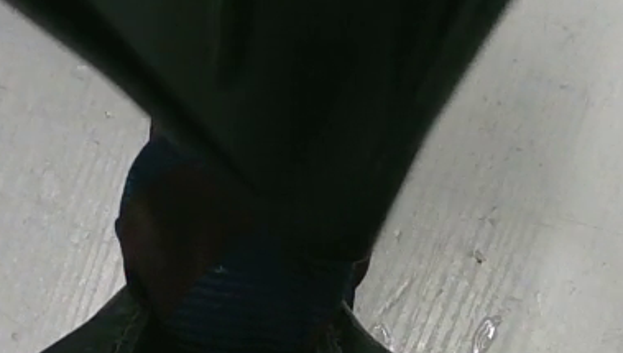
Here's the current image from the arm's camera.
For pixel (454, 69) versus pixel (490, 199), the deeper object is pixel (490, 199).
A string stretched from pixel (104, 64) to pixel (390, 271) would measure 10 cm.
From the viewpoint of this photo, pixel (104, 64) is 8 cm away.
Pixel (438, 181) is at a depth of 16 cm.
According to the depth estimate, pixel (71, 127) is 15 cm from the camera.
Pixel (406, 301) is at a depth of 16 cm.
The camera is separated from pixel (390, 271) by 16 cm.
